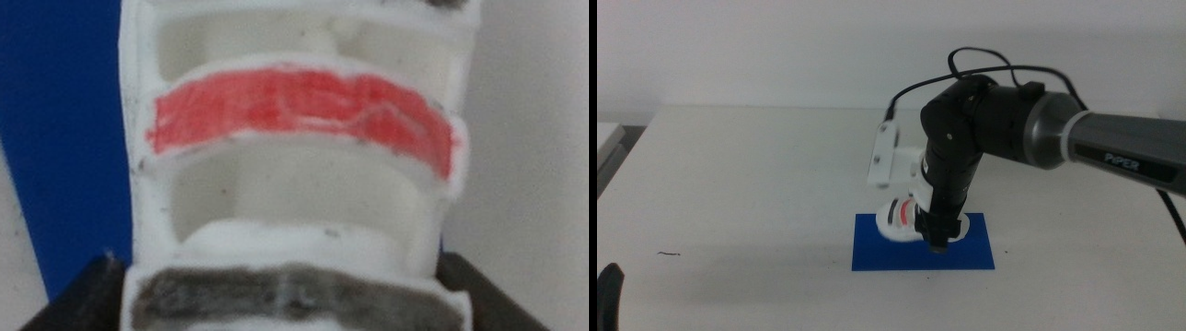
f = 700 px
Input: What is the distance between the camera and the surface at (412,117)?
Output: Approximately 93 mm.
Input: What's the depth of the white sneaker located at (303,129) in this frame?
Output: Approximately 86 mm.
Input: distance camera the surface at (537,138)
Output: Approximately 189 mm.
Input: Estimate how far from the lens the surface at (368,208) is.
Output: Approximately 92 mm.
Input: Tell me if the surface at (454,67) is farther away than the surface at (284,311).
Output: Yes.
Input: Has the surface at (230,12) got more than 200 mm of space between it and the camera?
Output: No.
